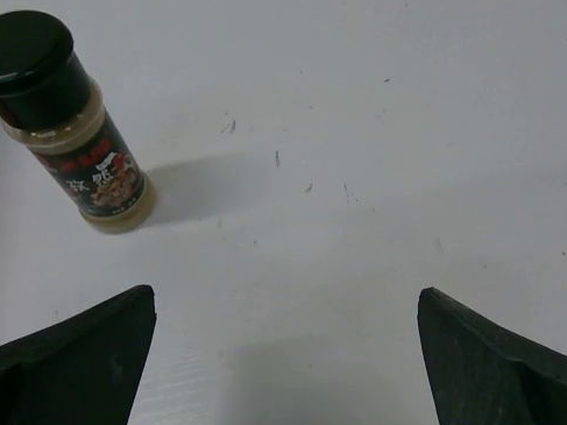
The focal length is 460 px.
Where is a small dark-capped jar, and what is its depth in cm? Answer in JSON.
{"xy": [18, 59], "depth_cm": 15.6}
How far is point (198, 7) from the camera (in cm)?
33.1
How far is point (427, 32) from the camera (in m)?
0.305
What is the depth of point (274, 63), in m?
0.297
